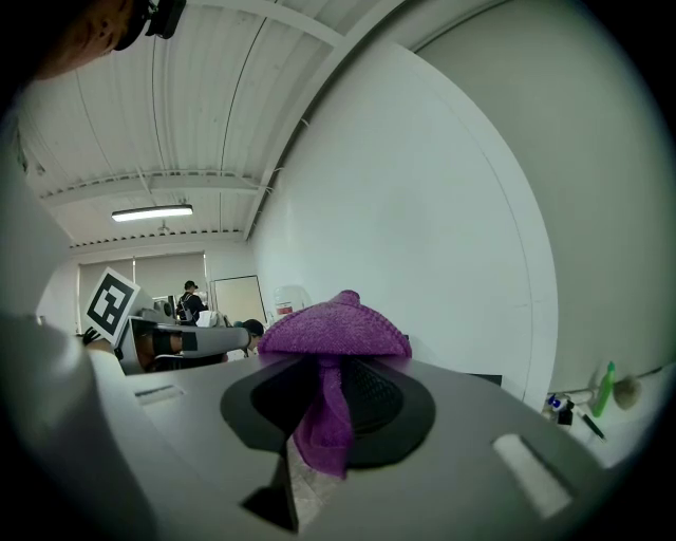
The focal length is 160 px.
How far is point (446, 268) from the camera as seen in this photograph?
0.554 metres

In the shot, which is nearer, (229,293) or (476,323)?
(476,323)

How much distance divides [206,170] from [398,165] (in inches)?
88.54

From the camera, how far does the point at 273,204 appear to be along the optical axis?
207.8 centimetres

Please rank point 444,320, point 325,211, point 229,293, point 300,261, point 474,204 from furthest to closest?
1. point 229,293
2. point 300,261
3. point 325,211
4. point 444,320
5. point 474,204

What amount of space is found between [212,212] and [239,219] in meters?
0.585

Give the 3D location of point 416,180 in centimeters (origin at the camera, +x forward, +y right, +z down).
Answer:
(59.2, 33.5, -37.8)

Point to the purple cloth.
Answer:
(336, 324)

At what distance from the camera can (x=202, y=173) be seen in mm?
1502

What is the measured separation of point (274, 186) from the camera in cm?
199.5

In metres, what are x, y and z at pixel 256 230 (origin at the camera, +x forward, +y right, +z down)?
(3.153, -1.760, -0.806)

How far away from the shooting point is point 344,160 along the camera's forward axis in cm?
90.5

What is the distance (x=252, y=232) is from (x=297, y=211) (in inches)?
98.90

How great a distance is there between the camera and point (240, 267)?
332.2cm

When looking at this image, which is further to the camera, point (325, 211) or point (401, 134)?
point (325, 211)

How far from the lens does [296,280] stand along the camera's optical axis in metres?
1.698

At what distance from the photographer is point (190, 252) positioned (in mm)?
2896

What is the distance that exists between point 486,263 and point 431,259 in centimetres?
21.0
